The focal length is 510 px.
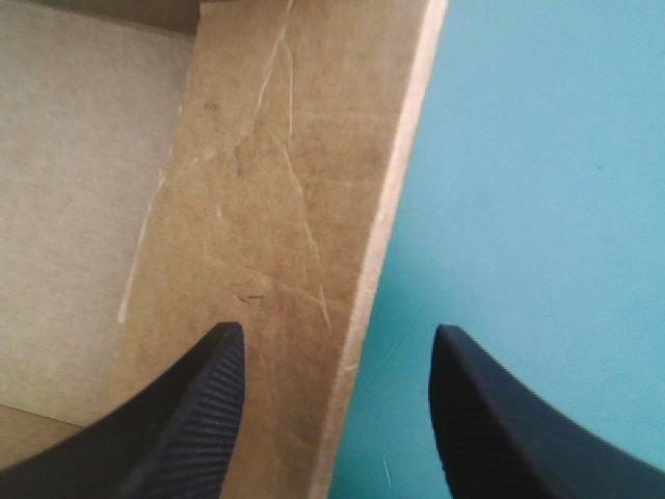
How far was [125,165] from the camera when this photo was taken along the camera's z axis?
0.763 ft

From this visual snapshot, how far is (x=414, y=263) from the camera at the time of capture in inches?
8.89

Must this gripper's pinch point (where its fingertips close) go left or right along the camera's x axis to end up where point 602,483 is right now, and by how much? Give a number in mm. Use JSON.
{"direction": "right", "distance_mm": 32}

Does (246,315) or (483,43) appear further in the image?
(483,43)

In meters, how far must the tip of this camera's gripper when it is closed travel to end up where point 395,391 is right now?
0.114

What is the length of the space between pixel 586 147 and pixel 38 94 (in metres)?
0.244

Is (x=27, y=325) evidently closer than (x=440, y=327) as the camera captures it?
No

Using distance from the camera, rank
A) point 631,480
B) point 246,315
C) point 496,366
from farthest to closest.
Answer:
point 246,315, point 496,366, point 631,480

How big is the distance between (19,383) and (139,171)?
11.0cm

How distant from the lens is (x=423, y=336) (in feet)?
0.738

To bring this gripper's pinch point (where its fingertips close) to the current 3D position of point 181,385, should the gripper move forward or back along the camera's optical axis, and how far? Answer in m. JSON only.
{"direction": "back", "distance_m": 0.033}

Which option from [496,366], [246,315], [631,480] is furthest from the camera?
[246,315]

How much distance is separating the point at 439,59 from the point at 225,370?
172 millimetres

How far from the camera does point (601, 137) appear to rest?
0.220 meters

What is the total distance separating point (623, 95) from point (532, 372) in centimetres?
12.4

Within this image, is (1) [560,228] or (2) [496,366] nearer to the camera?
(2) [496,366]

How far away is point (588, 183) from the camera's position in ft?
0.724

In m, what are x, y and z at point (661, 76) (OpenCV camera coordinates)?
(0.138, -0.063, 0.217)

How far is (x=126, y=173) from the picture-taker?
232 millimetres

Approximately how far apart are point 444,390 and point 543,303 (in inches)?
5.21

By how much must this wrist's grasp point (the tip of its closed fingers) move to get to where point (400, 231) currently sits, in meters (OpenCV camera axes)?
(0.029, -0.030, 0.104)

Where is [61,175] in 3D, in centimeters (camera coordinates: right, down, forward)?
(-12.2, -2.3, 23.4)

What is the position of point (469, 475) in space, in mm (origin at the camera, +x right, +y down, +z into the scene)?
(25, 45, 94)

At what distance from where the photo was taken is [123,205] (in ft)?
0.762

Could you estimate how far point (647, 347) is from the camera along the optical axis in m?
0.219

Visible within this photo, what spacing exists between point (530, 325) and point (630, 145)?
0.287 feet

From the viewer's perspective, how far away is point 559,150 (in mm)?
221
